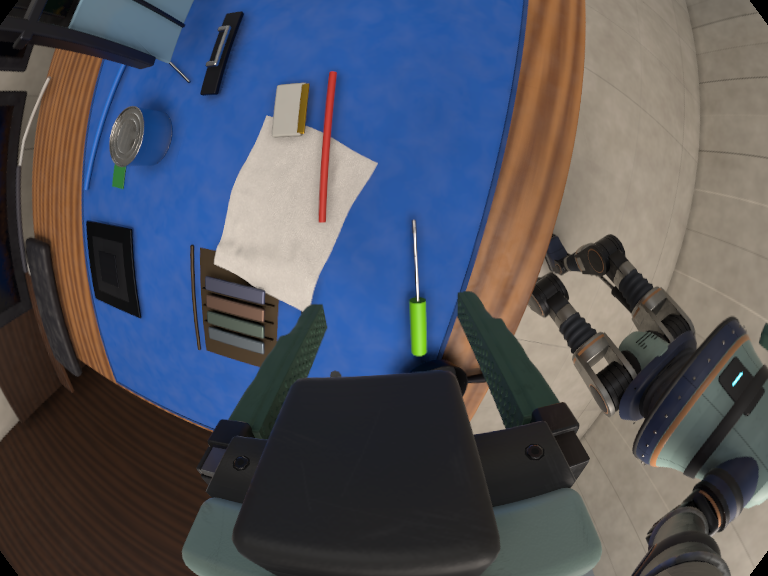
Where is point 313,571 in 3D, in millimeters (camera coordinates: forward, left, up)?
(19, 8, -31)

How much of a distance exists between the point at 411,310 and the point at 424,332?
46 millimetres

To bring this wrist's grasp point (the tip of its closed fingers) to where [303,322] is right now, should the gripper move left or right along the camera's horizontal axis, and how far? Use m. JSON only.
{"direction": "left", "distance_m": 0.047}

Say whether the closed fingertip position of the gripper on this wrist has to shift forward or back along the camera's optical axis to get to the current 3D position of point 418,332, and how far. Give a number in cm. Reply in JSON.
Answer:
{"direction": "forward", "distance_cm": 29.2}

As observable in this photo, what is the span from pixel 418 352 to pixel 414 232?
0.20 metres

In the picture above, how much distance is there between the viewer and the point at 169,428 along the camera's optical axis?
1126mm

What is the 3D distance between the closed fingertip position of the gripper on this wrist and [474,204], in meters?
0.31

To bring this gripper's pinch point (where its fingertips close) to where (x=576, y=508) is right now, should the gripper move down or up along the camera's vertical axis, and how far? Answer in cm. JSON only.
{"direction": "down", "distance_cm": 2.7}

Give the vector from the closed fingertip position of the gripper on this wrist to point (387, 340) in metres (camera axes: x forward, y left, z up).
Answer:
(0.330, -0.002, -0.081)

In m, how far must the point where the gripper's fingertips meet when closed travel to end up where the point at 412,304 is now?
0.28

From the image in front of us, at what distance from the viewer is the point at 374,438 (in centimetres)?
3.5

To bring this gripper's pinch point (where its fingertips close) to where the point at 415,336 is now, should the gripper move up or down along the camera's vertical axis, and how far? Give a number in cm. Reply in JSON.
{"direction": "down", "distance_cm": 6.8}

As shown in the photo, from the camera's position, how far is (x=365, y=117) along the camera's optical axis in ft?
1.20

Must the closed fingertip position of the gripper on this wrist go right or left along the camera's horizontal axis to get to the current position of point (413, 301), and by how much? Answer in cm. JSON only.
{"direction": "right", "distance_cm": 4.4}

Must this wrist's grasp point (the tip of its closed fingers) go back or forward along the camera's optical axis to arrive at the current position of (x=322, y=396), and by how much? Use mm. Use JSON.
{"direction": "back", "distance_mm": 124}

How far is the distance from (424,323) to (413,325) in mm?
18

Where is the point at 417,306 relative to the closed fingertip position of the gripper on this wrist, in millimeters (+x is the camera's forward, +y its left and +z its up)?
(275, -49, -16)

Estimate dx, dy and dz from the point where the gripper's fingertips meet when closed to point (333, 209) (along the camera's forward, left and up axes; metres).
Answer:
(0.249, 0.082, 0.135)

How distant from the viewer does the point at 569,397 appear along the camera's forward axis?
1527mm

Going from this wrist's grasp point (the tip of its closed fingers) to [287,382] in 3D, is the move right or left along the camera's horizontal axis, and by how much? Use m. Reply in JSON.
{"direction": "left", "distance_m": 0.042}
